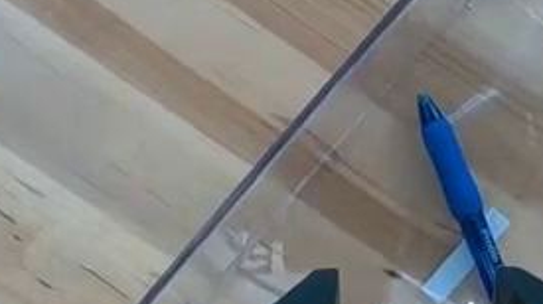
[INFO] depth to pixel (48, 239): 24.1 centimetres
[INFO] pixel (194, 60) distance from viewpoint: 23.7 centimetres
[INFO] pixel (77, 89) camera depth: 24.1 centimetres
